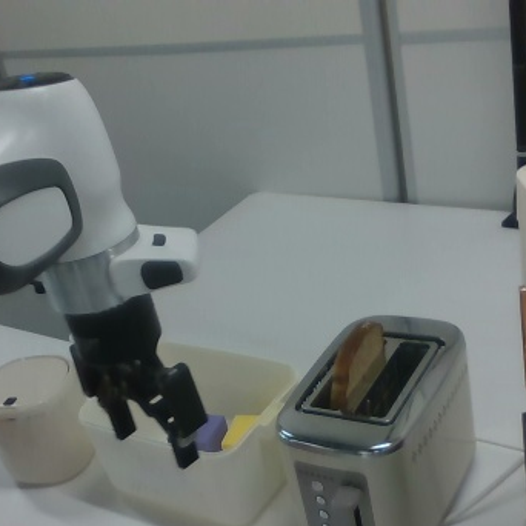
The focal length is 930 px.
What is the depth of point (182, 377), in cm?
77.5
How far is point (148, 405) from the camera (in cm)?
79.8
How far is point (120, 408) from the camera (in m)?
0.882
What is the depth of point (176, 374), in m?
0.770
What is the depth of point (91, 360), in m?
0.781
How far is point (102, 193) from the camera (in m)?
0.705
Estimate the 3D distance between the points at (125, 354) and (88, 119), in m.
0.192
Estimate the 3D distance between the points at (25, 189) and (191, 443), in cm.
28.0
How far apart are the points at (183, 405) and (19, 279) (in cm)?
18.7
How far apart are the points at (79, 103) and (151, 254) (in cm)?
12.5
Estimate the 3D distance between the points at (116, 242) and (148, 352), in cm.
10.3
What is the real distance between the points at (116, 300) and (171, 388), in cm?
8.6
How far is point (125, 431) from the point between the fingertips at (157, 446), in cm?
4.4
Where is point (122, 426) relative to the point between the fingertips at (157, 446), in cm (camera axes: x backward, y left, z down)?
-2.2, 3.5, -1.7
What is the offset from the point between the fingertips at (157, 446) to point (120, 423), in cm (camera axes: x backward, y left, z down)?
-2.0, 3.6, -2.0
